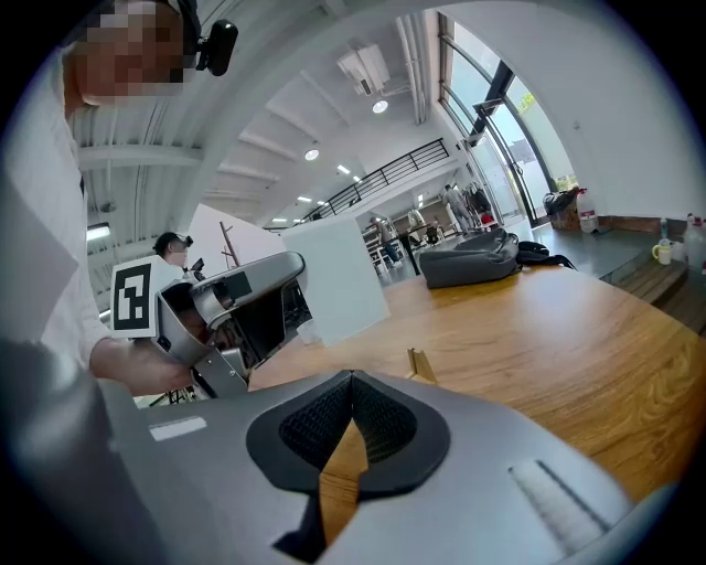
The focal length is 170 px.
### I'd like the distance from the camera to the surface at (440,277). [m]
0.525 m

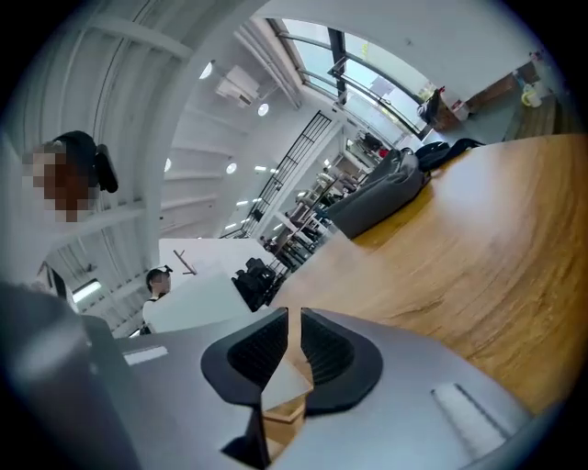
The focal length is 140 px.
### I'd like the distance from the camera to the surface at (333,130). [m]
4.672 m

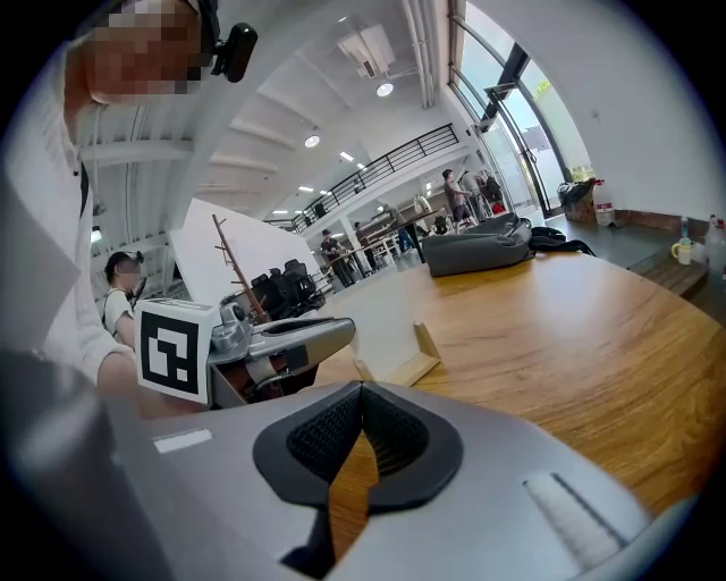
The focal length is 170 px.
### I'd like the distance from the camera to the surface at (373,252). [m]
4.898 m

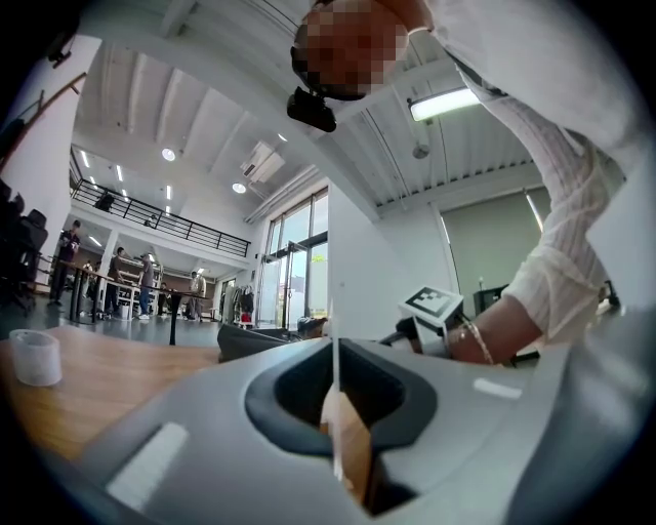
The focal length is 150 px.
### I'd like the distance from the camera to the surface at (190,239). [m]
4.321 m

